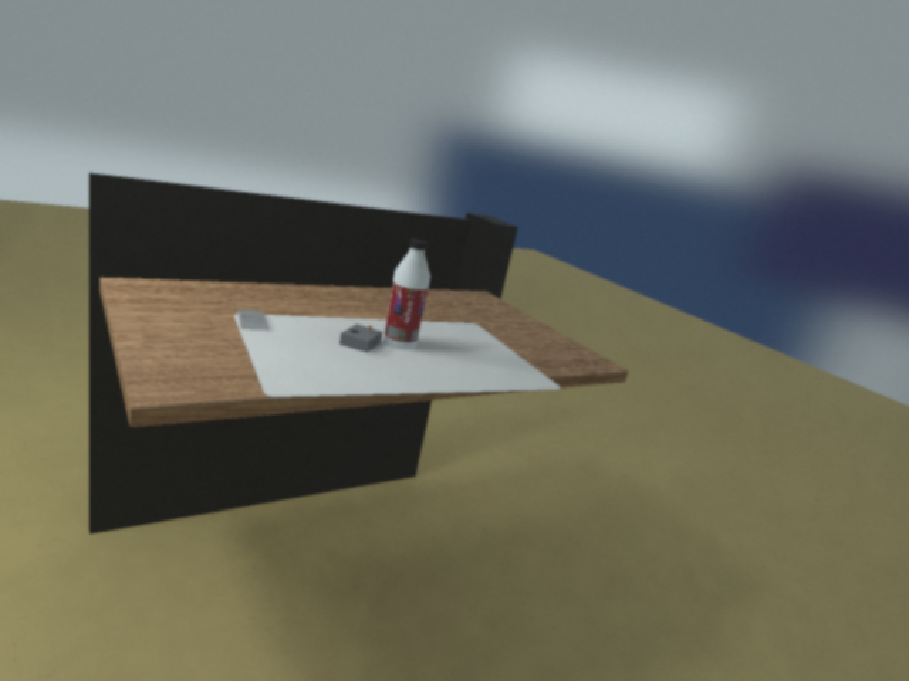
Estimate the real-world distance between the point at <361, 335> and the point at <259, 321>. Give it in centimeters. 18 cm.
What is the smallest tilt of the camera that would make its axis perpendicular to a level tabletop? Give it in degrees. 71°.
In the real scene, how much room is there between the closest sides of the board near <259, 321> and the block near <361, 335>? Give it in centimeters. 13 cm.
